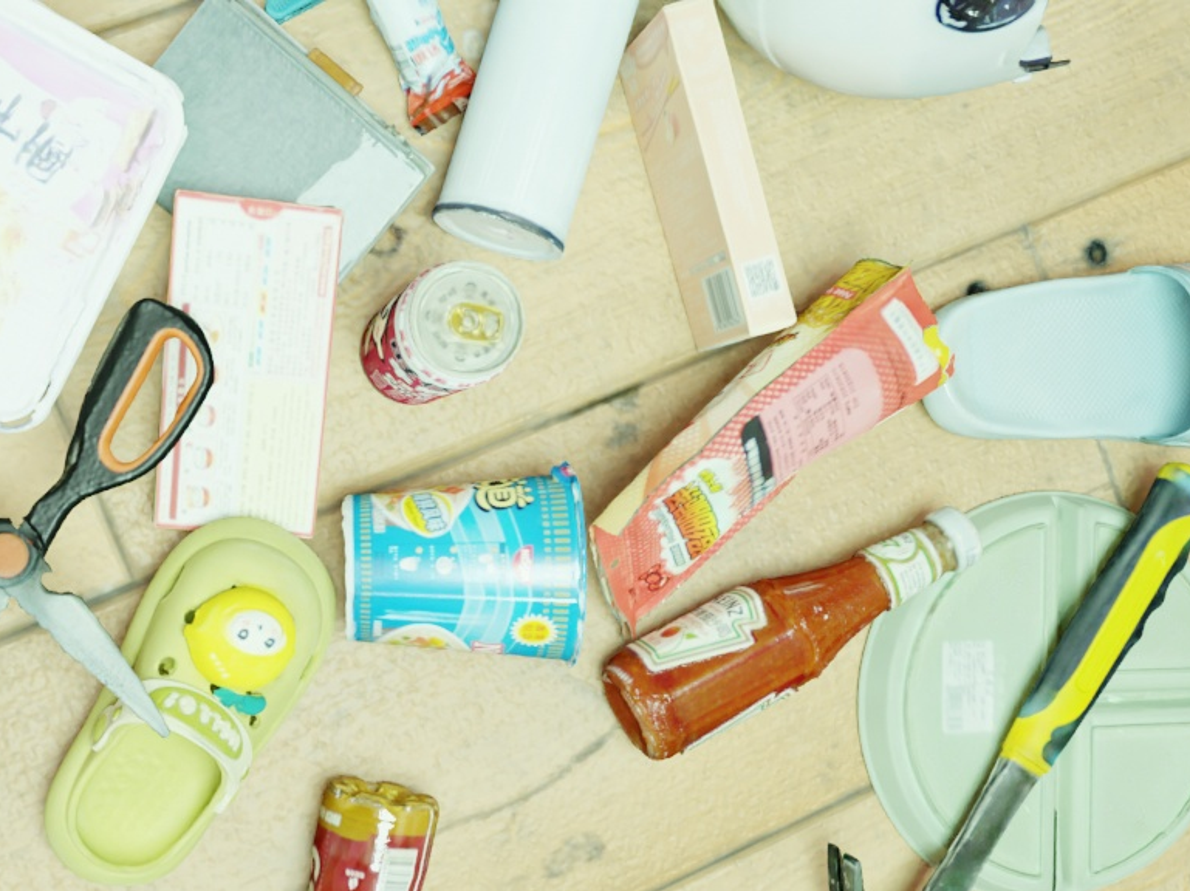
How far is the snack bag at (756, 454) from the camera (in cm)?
69.9
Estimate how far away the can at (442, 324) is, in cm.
64.7
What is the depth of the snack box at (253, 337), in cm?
66.5
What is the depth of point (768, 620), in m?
0.70
